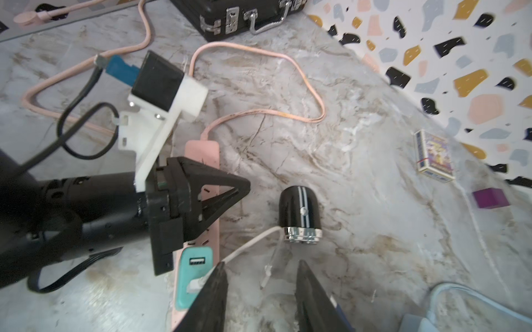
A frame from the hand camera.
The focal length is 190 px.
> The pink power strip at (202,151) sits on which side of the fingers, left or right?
left
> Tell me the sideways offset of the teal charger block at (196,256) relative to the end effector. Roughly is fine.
left by 61 millimeters
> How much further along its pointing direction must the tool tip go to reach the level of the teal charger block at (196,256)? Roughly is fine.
approximately 55 millimeters
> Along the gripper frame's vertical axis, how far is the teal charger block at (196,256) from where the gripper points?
down by 60 millimeters
